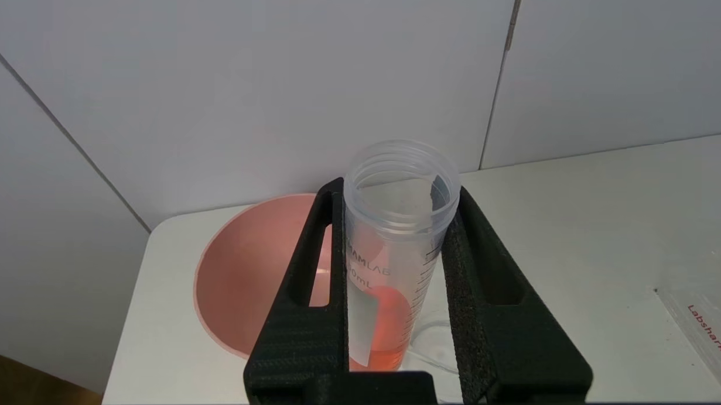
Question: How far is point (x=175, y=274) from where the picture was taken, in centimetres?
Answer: About 39.5 cm

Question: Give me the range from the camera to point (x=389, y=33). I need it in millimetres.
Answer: About 311 mm

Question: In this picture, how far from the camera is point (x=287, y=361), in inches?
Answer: About 2.7 in

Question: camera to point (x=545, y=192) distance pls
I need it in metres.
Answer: About 0.421 m

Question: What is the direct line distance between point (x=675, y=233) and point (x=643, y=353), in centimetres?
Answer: About 13.9 cm

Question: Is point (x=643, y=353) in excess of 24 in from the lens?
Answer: Nope

